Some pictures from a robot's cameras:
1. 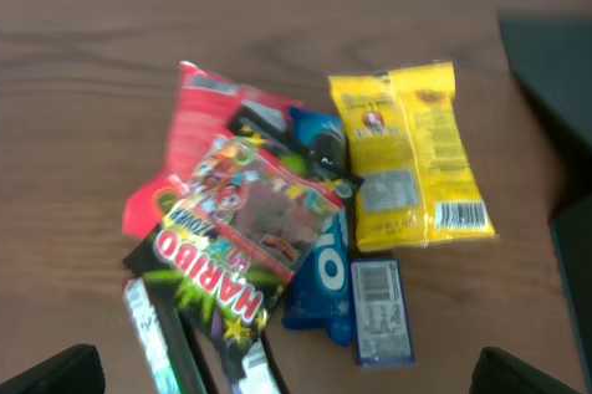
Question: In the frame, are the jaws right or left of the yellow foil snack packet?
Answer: Left

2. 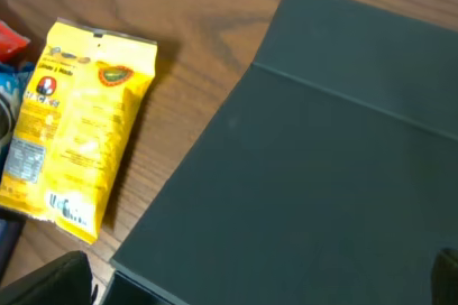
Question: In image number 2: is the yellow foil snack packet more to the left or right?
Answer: Left

